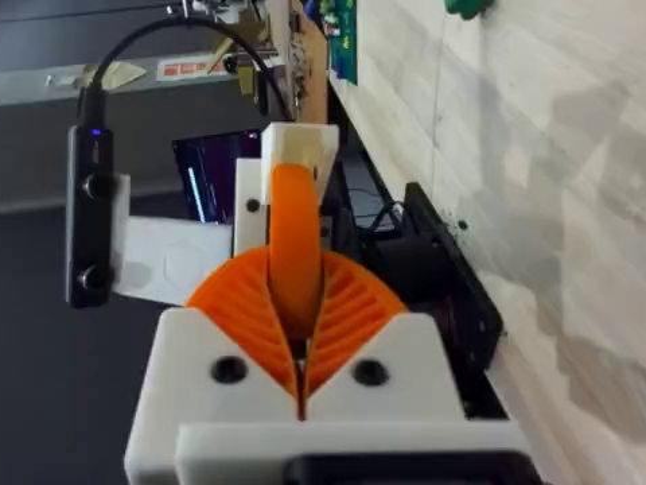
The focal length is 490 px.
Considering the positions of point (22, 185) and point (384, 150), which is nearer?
point (384, 150)

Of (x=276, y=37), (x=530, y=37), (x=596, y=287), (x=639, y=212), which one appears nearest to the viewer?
(x=639, y=212)

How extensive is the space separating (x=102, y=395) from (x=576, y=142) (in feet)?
8.240

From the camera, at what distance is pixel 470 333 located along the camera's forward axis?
16.83 inches

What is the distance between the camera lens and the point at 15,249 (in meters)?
3.072

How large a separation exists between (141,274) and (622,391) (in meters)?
0.293

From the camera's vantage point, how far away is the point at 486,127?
0.375m

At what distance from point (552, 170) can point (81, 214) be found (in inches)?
12.04

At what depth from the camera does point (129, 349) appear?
2548 millimetres

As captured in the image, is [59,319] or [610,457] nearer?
[610,457]

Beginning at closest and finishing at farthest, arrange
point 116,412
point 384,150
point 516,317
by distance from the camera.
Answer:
1. point 516,317
2. point 384,150
3. point 116,412

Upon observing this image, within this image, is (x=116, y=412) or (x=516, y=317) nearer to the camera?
(x=516, y=317)

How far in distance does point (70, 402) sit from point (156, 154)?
87.89 inches

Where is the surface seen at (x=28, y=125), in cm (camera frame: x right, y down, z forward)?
(-192.7, -76.5, 308.3)

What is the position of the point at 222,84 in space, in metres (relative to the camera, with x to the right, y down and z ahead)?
(-0.809, -1.277, 3.900)

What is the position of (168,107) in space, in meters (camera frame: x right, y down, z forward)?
(-1.250, -1.099, 3.896)

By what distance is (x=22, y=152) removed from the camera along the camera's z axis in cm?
317.0

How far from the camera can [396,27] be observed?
1.752ft

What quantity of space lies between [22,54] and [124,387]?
157.86 inches

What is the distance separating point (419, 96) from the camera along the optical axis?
0.499 meters

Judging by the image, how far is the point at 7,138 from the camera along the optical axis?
3.084m

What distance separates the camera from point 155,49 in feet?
16.299

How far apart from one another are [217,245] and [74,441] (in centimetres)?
229.1
